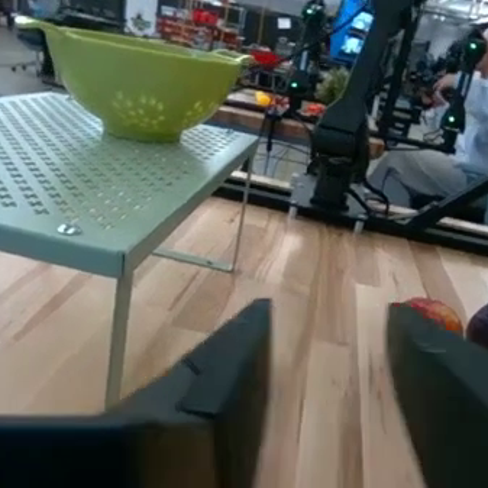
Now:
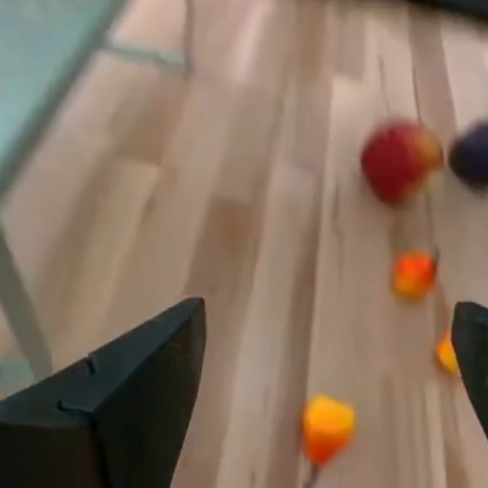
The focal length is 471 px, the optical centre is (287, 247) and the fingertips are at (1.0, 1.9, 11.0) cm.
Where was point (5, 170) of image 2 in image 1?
[147, 240]
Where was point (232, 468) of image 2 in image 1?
out of view
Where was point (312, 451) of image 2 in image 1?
out of view
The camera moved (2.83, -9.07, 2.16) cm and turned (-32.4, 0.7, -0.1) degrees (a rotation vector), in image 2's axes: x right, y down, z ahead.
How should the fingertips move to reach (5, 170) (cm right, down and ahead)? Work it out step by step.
In image 1: (147, 240)
Lens distortion: small
Without the rotation = (147, 240) rotated by (32.4, -0.7, 0.1) degrees = (113, -63)
Disparity in y = -63 - 170 = -233 px
Pixels from centre = -63 - 247 = -310 px
Depth = (focal length × move down - pixels from centre × move ahead) / disparity = (471 × (-9.07) - (-310) × 2.16) / (-233) = (-4271.97 - (-669.6)) / (-233) = -3602.37 / (-233) = 15.5 cm
Right of the camera = (x - centre x) × depth / focal length = (5 - 287) × 15.5 / 471 = -9.3 cm
Down from the camera = (y - centre y) × depth / focal length = (170 - 247) × 15.5 / 471 = -2.5 cm
Offset = (right, down, depth) - fingertips = (-9.3, -2.5, 15.5) - (1.0, 1.9, 11.0) = (-10.3, -4.4, 4.5) cm
Would closing now pinch that exact spot? no
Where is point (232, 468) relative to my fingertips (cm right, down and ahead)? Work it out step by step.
In image 1: out of view, so can't triangulate
Estimated depth ≈ 25.4 cm
Right of the camera = (x - centre x) × depth / focal length = (232 - 287) × 25.4 / 471 = -3.0 cm
Down from the camera = (y - centre y) × depth / focal length = (468 - 247) × 25.4 / 471 = 11.9 cm
Offset = (right, down, depth) - fingertips = (-3.0, 11.9, 25.4) - (1.0, 1.9, 11.0) = (-4.0, 10.0, 14.4) cm
Would closing now pinch that exact spot? no
